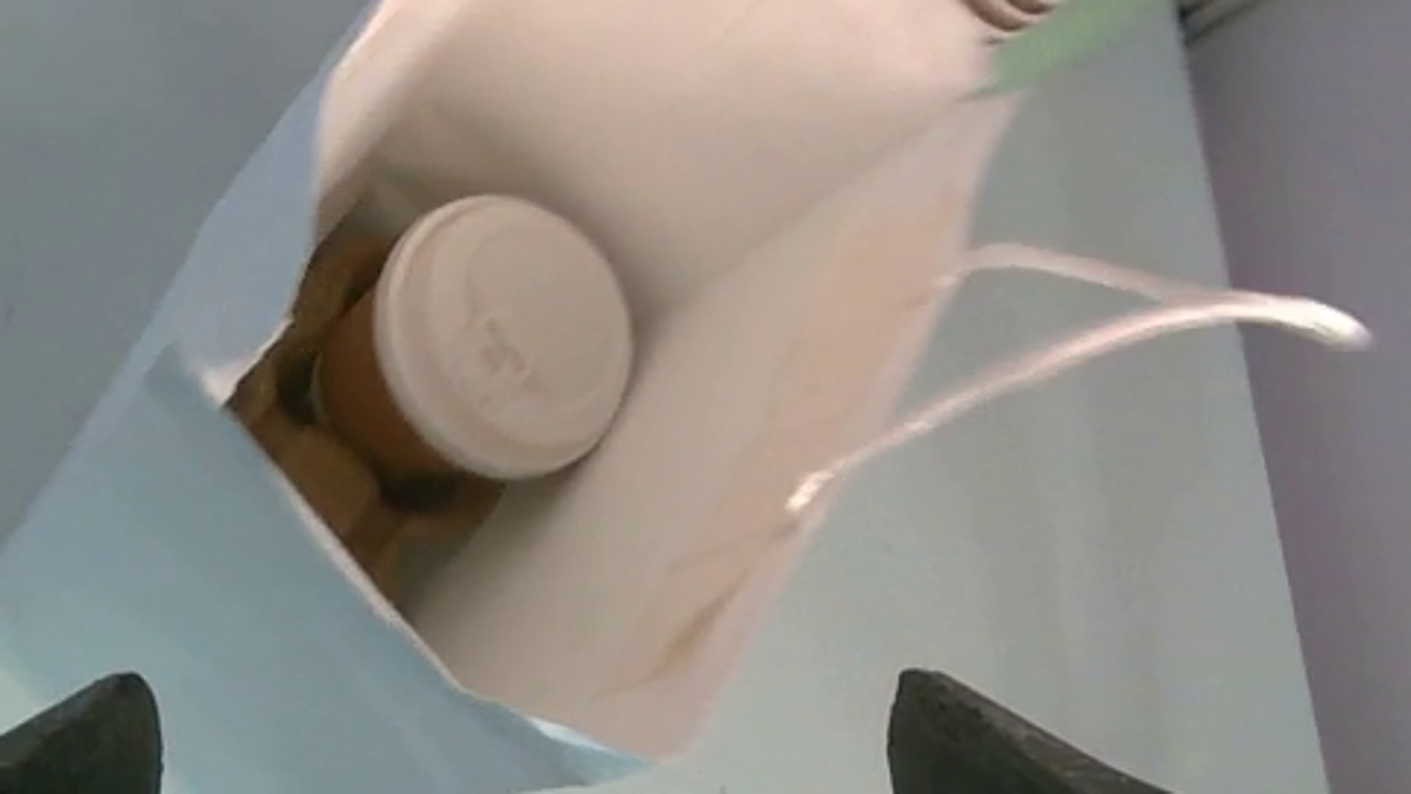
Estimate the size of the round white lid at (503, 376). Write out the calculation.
Real size ~ 8.9 cm
Edge pixels: (503, 197), (503, 479)
Size in the image = 479 - 197 = 282 px
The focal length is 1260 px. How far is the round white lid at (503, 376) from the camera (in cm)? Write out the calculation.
Distance = focal length * real size / size in the image = 1260 * 8.9 / 282 = 39.8 cm
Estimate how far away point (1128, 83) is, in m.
0.885
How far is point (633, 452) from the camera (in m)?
0.376
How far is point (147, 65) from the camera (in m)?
0.489
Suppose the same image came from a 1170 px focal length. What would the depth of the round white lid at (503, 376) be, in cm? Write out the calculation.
Distance = focal length * real size / size in the image = 1170 * 8.9 / 282 = 36.9 cm
